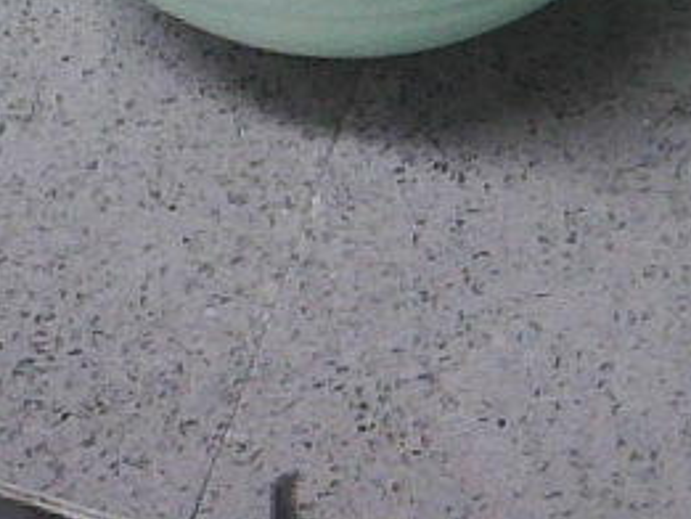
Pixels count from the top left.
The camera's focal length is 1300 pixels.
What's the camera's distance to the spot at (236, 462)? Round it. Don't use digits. thirty centimetres
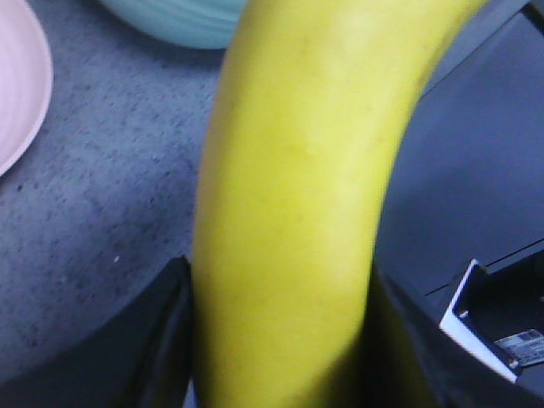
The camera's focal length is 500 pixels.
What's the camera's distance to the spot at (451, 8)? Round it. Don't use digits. nine centimetres
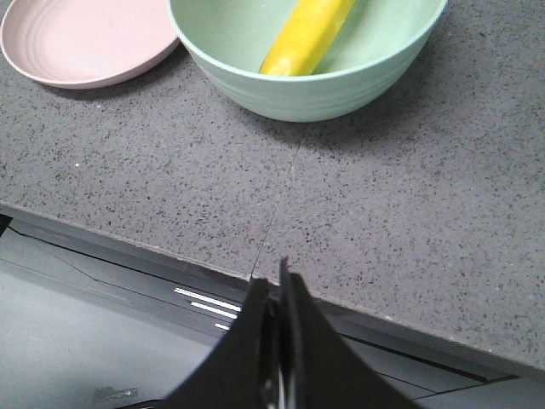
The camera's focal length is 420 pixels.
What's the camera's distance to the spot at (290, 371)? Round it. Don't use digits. nine centimetres
